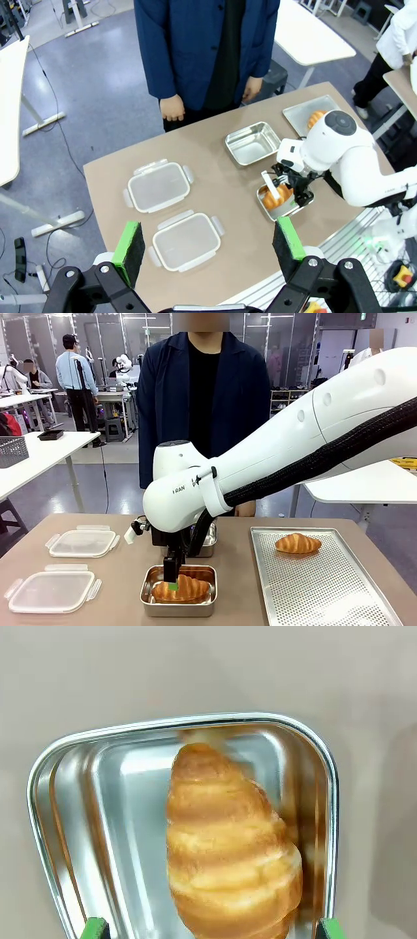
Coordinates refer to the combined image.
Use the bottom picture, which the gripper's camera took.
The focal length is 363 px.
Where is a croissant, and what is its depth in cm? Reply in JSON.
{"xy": [231, 868], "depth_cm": 16.2}
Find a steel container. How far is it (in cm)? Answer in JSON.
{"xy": [76, 829], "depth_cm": 17.7}
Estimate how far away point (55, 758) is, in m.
0.139
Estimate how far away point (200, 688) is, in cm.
17.5
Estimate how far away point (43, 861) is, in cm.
14.5
